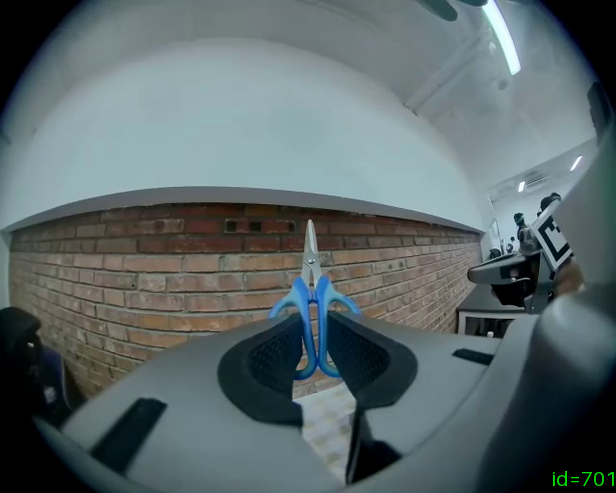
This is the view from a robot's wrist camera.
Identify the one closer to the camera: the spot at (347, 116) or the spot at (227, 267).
the spot at (227, 267)
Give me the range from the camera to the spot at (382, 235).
0.63 m
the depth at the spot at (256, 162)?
0.33 m
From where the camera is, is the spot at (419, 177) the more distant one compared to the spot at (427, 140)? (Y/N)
N
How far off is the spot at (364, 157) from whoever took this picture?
0.49 m
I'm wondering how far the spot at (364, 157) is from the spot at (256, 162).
0.40 m
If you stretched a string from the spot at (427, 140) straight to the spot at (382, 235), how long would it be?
1.19 m
